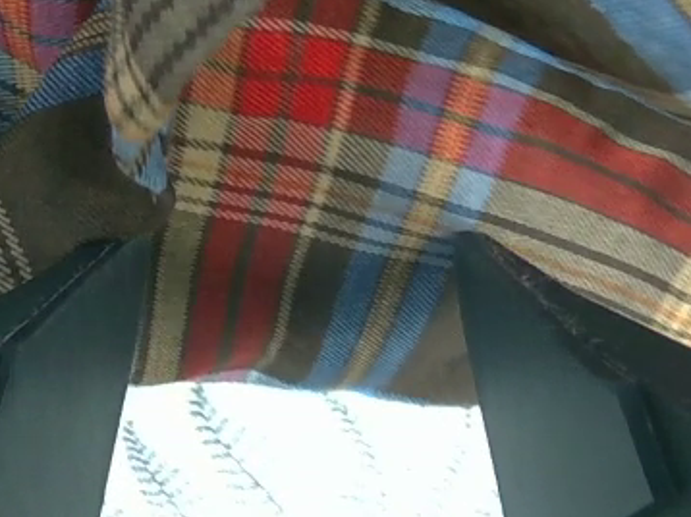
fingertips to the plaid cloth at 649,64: 7.2 centimeters
